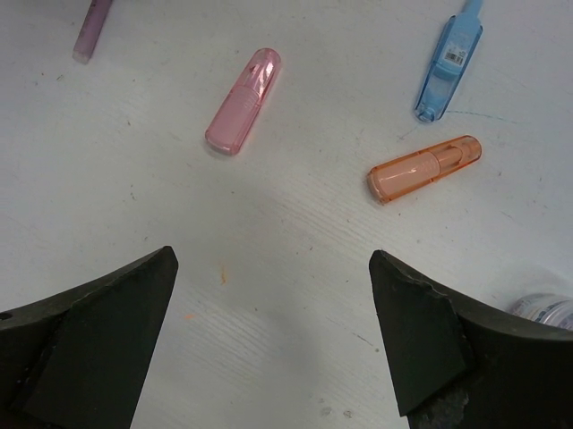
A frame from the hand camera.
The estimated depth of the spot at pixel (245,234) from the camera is 0.256 m.
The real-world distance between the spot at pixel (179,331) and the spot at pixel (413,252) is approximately 0.177 m.
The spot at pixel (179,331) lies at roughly 0.249 m from the camera.
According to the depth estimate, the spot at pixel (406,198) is 0.257 m from the camera.
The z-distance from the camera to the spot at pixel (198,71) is 0.269 m.
